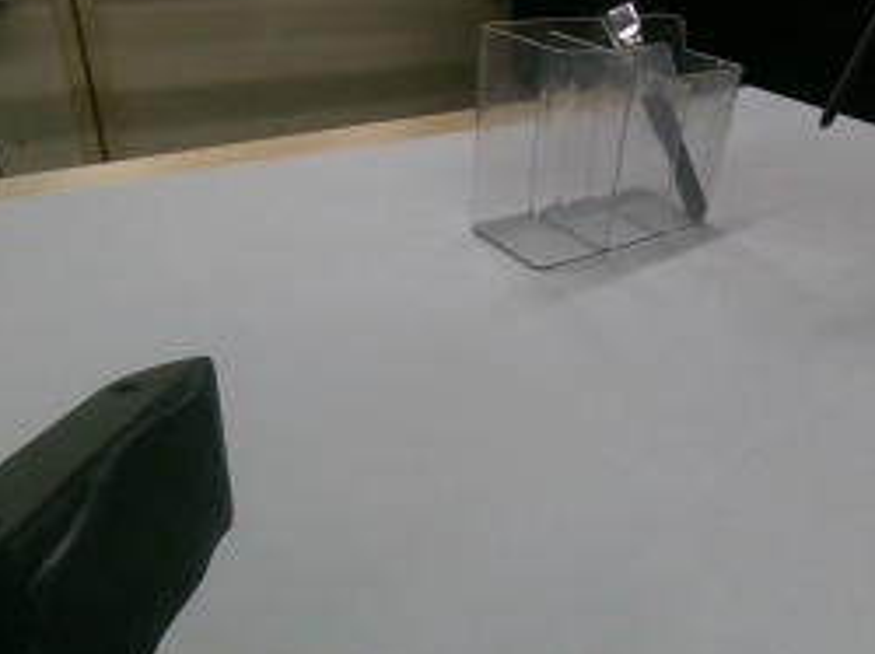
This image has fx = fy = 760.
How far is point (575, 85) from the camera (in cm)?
31.4
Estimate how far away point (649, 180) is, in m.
0.374
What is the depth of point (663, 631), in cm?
19.3
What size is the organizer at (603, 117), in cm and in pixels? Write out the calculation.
Physical size ≈ 11.5 cm
Edge pixels: (607, 29), (607, 250)
Size in the image = 250 − 29 = 221 px
